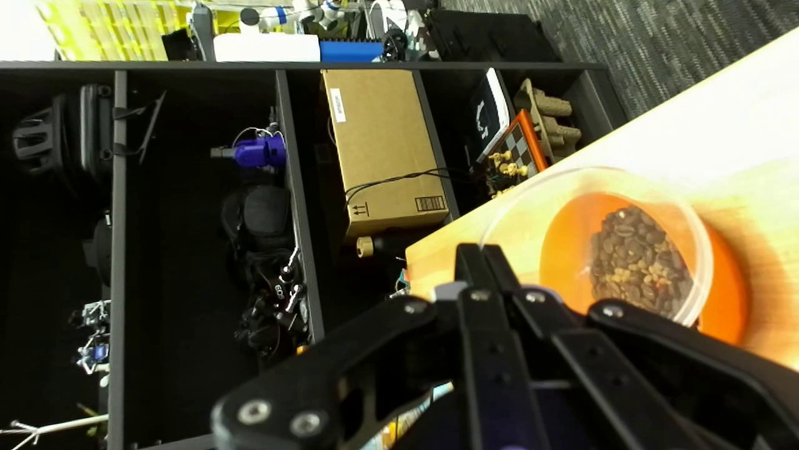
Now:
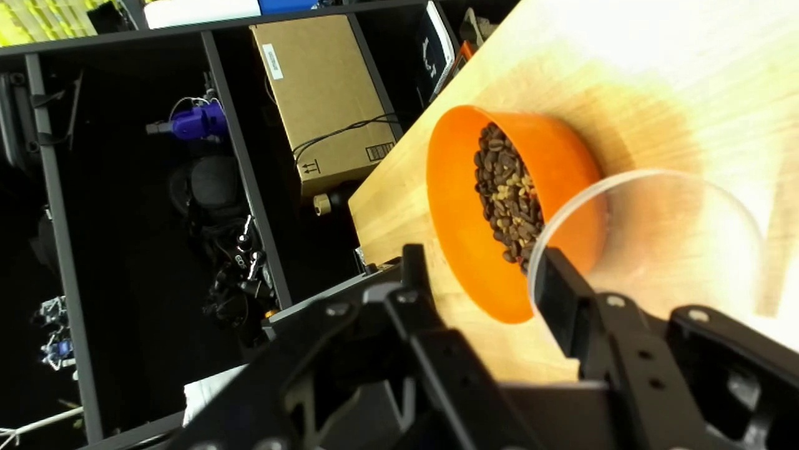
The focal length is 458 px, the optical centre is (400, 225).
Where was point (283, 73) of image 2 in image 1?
[346, 117]
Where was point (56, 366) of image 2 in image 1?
[89, 370]
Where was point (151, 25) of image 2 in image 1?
[218, 55]
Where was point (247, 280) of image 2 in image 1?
[284, 311]
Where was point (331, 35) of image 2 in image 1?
[395, 88]
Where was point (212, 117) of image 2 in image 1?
[273, 149]
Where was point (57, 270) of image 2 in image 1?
[105, 274]
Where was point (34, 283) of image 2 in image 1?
[78, 284]
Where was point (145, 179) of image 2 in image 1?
[198, 198]
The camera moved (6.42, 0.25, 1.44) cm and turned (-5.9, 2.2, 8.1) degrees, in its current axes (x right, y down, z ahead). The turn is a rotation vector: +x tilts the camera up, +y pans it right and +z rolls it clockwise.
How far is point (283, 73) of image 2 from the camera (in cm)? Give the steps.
Match in image 1: (346, 117)
Lens distortion: small
Without the rotation = (346, 117) rotated by (5.9, -2.2, -8.1) degrees = (308, 76)
Disparity in x = 308 - 283 = 25 px
Pixels from centre = 308 - 400 = -92 px
Depth = (focal length · move right - pixels from centre · move ahead) / disparity = (458 · 6.42 - (-92) · 1.44) / 25 = (2940.36 - (-132.48)) / 25 = 3072.84 / 25 = 122.9 cm
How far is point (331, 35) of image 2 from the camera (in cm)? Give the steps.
Match in image 1: (395, 88)
Lens distortion: small
Without the rotation = (395, 88) rotated by (5.9, -2.2, -8.1) degrees = (353, 38)
Disparity in x = 353 - 331 = 22 px
Pixels from centre = 353 - 400 = -47 px
Depth = (focal length · move right - pixels from centre · move ahead) / disparity = (458 · 6.42 - (-47) · 1.44) / 22 = (2940.36 - (-67.68)) / 22 = 3008.04 / 22 = 136.7 cm
